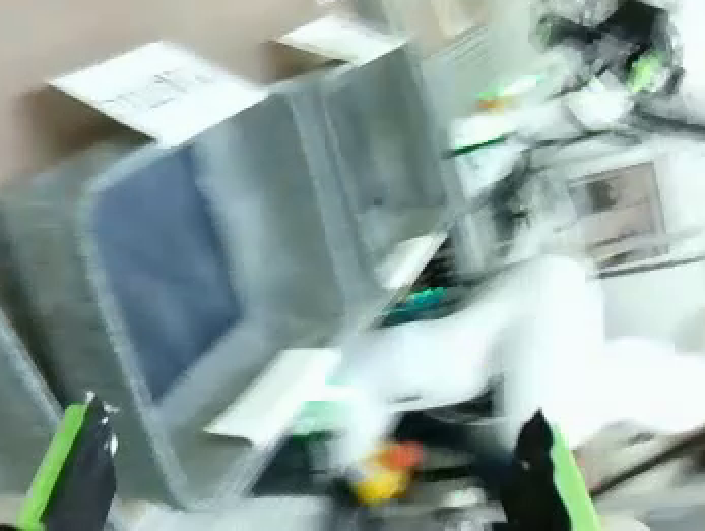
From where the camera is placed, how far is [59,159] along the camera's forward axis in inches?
18.88

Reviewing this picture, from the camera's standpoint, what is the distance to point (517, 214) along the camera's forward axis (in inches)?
94.00

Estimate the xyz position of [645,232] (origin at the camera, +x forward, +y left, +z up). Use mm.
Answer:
(2749, -1154, 121)

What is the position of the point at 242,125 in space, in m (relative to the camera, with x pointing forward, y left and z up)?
(0.612, 0.092, 0.119)

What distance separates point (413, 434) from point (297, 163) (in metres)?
0.599

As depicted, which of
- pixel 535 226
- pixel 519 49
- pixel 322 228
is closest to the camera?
pixel 322 228

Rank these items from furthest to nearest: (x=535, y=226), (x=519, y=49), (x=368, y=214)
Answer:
(x=519, y=49) > (x=535, y=226) > (x=368, y=214)

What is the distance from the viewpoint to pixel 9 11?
0.446 m

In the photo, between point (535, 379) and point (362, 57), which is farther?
point (535, 379)

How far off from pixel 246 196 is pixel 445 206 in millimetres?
371

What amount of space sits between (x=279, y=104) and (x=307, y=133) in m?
0.035

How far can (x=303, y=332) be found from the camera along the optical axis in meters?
0.656

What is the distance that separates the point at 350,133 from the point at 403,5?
3.183 feet

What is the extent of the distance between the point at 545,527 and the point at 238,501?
2.605 feet

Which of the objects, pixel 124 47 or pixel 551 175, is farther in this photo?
pixel 551 175

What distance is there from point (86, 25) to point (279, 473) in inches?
22.33

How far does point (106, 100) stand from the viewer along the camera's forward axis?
438 mm

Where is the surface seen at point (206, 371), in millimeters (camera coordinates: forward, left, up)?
(583, 117, -86)

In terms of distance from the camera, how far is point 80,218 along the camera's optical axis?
360 mm

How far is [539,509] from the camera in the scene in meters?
0.122

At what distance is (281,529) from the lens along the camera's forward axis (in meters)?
0.935

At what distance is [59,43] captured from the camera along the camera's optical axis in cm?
48.8

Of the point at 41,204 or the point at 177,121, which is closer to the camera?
the point at 41,204
